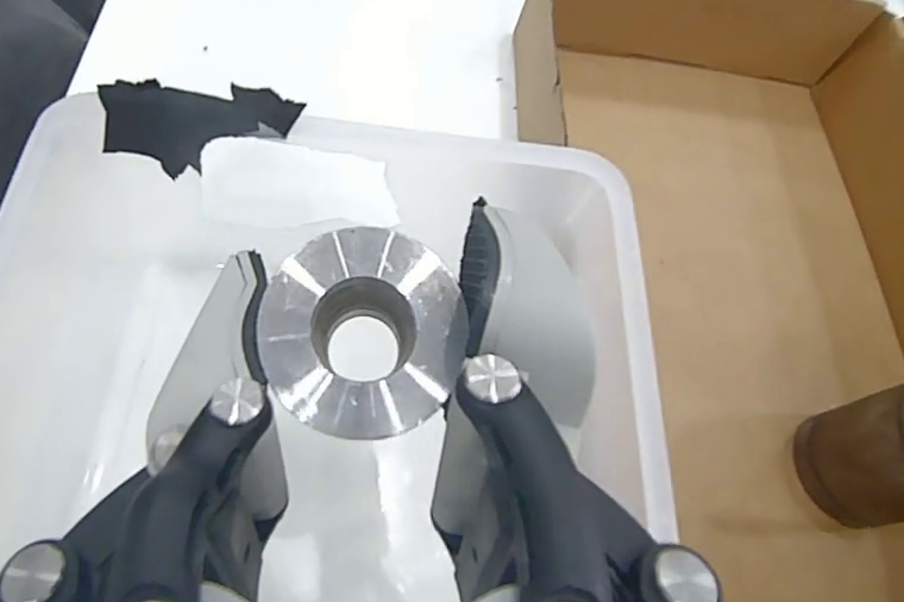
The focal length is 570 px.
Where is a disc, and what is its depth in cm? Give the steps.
Location: (412, 293)
Edge pixels: (362, 226), (362, 439)
Apparent size = 439 - 226 = 213 px
Physical size ≈ 4.2 cm
Depth = focal length * physical size / apparent size = 570 * 4.2 / 213 = 11.2 cm
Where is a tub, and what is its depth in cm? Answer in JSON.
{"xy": [451, 161], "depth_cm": 19.5}
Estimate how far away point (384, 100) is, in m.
0.33
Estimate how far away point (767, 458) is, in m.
0.25
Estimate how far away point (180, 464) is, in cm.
7.9
